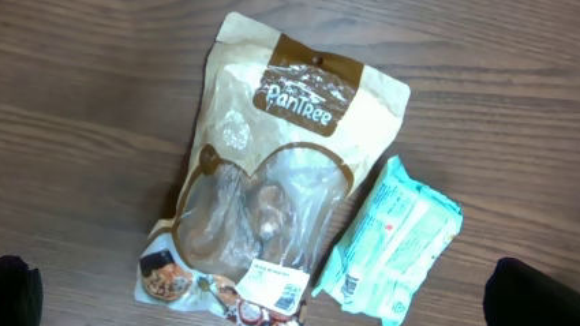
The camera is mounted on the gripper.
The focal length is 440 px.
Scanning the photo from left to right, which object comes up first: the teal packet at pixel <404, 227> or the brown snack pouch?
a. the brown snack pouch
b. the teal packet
a. the brown snack pouch
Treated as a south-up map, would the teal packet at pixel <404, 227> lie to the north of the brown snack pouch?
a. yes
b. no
a. yes
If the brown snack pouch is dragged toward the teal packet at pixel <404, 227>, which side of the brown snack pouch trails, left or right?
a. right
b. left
b. left
